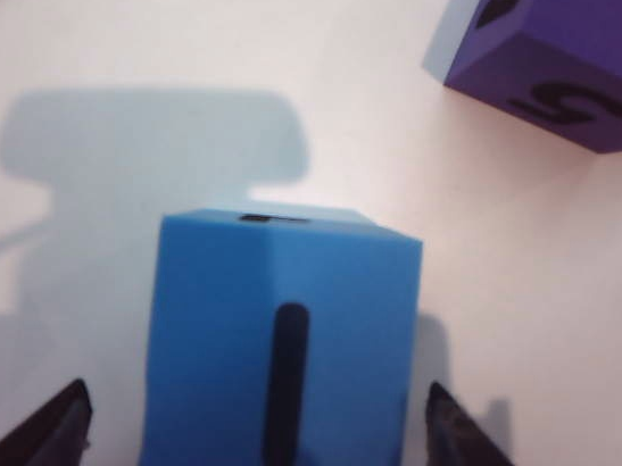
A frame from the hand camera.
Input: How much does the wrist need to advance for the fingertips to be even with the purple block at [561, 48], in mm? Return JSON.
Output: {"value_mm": 35}
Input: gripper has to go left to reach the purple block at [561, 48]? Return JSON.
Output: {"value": false}
